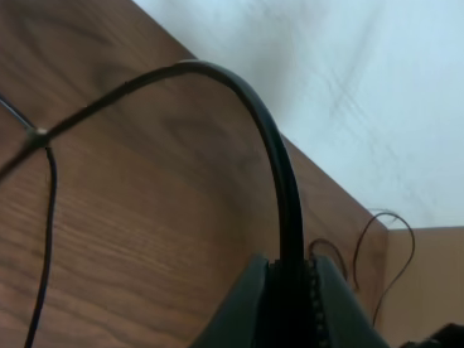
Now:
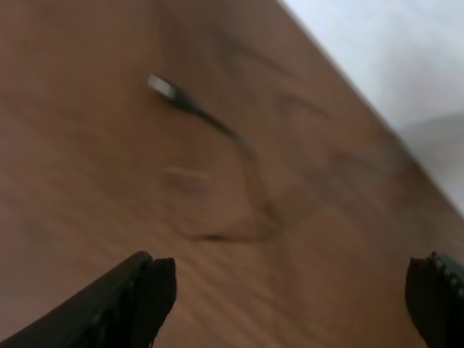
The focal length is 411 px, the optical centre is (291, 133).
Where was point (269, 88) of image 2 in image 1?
[81, 60]
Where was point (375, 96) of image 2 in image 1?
[208, 58]
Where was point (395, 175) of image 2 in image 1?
[240, 136]
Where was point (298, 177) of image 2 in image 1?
[130, 151]
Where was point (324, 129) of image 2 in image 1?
[155, 97]
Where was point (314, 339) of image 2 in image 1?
[170, 310]
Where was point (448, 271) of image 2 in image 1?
on the gripper
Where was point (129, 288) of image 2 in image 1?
on the gripper
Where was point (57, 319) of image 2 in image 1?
on the gripper
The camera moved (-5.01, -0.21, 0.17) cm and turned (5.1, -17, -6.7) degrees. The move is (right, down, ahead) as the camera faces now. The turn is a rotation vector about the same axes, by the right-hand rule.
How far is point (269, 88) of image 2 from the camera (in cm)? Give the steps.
Same point in image 1: (81, 60)
Lens distortion: small
Corrected for the turn = (81, 60) rotated by (-5.1, 17, 6.7) degrees = (226, 88)
Parallax in x = 226 - 269 = -43 px
Pixels from centre = 226 - 291 = -65 px
Depth = (focal length * move right - pixels from centre * move ahead) / parallax = (411 * (-5.01) - (-65) * 0.17) / (-43) = (-2059.11 - (-11.05)) / (-43) = -2048.06 / (-43) = 47.6 cm
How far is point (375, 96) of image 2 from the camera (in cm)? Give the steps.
Same point in image 1: (208, 58)
Lens distortion: small
Corrected for the turn = (208, 58) rotated by (-5.1, 17, 6.7) degrees = (338, 94)
Parallax in x = 338 - 375 = -37 px
Pixels from centre = 338 - 291 = 47 px
Depth = (focal length * move right - pixels from centre * move ahead) / parallax = (411 * (-5.01) - 47 * 0.17) / (-37) = (-2059.11 - 7.99) / (-37) = -2067.1 / (-37) = 55.9 cm
